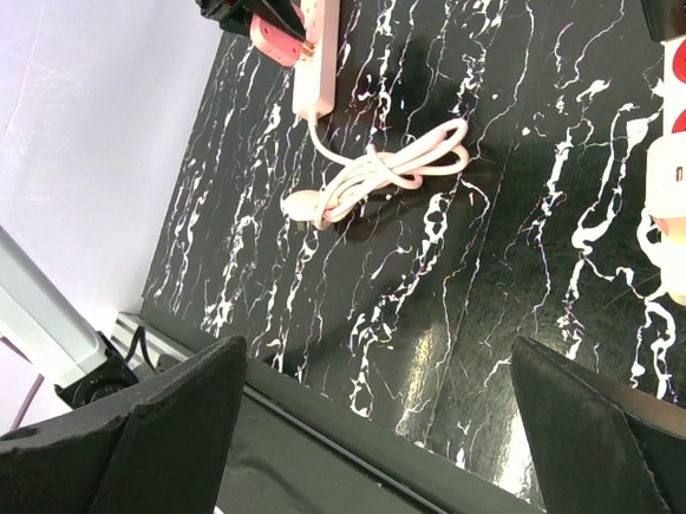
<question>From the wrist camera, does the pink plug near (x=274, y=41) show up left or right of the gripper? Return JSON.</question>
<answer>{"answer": "left"}</answer>
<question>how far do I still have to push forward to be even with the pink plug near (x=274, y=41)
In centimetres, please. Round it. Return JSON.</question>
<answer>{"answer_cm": 42}</answer>
